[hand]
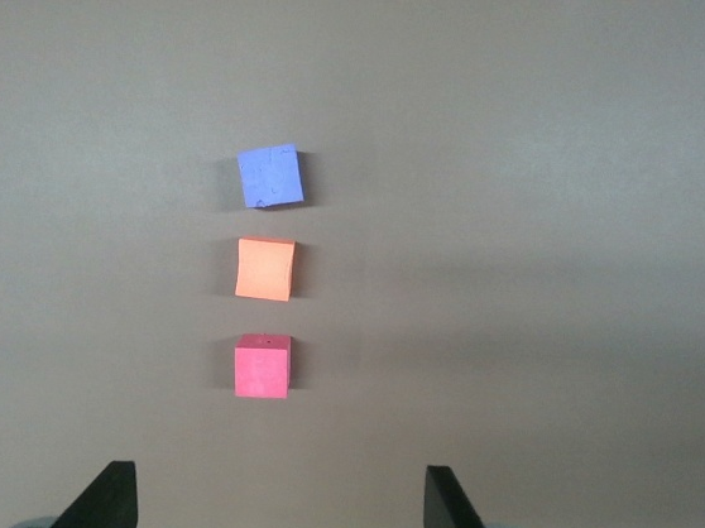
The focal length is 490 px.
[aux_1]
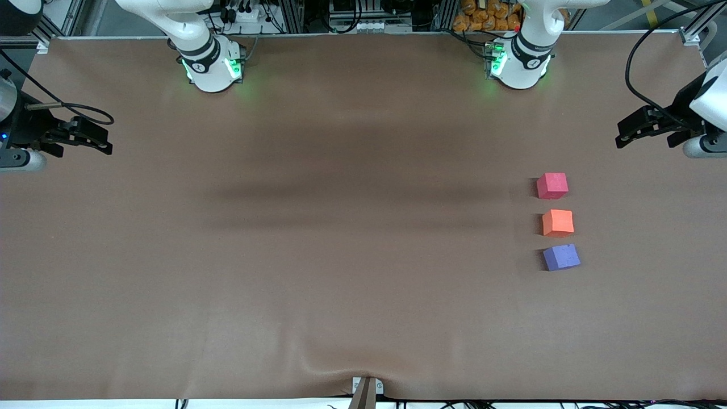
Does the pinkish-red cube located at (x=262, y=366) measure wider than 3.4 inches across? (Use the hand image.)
no
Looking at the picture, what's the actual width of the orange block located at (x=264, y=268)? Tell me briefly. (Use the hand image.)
My estimate is 2.3 inches.
